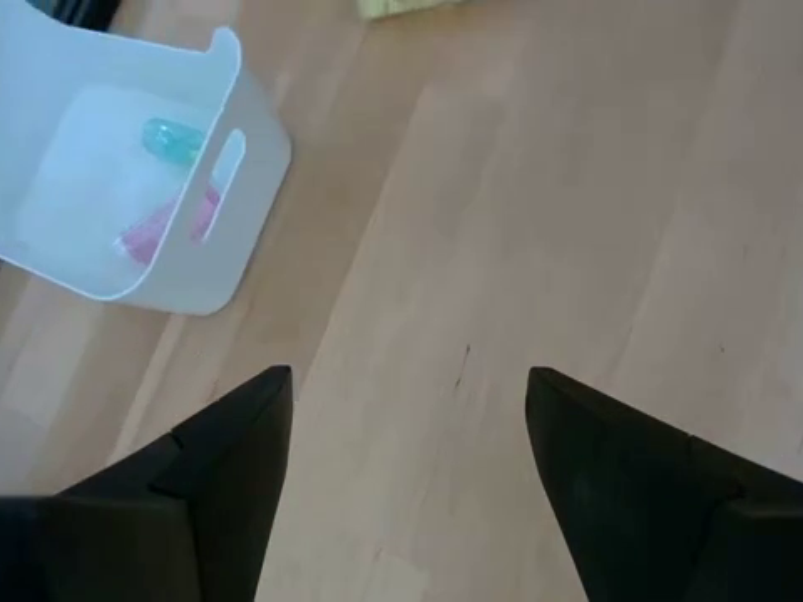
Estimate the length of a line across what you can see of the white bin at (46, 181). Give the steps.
Actual size ~ 15.5 cm
Opposite edges: (38, 273), (136, 40)
Size in the image = sqrt((136 - 38)**2 + (273 - 40)**2) = 253 px
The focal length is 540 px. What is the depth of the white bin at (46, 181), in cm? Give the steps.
Distance from the camera = focal length * actual size / size in the image = 540 * 15.5 / 253 = 33.1 cm
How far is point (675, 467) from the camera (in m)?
0.066
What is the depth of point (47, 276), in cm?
24.7
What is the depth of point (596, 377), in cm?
25.1
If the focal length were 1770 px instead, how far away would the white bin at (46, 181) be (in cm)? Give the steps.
Distance from the camera = focal length * actual size / size in the image = 1770 * 15.5 / 253 = 108.4 cm
